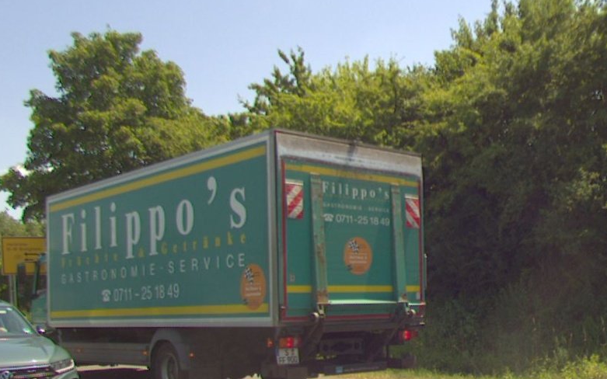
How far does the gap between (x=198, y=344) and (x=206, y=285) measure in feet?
6.85

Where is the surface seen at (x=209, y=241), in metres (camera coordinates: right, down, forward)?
(-1.25, 0.71, 11.01)

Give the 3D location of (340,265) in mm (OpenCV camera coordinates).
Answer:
(419, 834, 8799)

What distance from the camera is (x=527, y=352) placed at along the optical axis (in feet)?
48.0

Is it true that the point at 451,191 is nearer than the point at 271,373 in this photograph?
Yes

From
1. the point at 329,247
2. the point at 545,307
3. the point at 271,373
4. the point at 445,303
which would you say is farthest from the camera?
the point at 545,307

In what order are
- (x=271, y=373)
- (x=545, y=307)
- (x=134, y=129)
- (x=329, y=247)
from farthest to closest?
(x=134, y=129)
(x=545, y=307)
(x=271, y=373)
(x=329, y=247)

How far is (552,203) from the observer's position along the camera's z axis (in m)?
17.0

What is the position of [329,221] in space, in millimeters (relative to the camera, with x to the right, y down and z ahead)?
(304, 359, 9004)

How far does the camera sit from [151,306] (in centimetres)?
1220

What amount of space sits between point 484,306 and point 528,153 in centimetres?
701

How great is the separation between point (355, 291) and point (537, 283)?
29.2 feet

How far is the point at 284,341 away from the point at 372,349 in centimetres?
204

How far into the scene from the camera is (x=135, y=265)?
502 inches

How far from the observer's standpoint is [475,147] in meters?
10.5

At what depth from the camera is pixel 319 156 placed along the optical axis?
8799mm

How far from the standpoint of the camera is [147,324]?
12.2 meters

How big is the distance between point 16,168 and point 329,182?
30.1 metres

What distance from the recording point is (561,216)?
1505 cm

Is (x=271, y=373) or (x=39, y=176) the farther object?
(x=39, y=176)

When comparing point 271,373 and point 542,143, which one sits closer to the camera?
point 271,373

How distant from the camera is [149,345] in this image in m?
14.0

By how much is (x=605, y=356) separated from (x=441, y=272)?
5.25 metres
